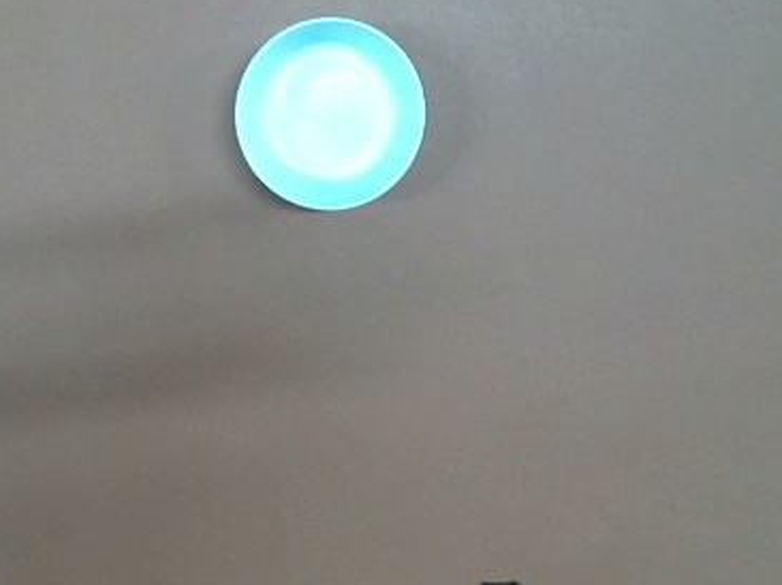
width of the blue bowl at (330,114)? Maybe 12.4 cm.
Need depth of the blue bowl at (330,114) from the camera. Close to 56.3 cm.
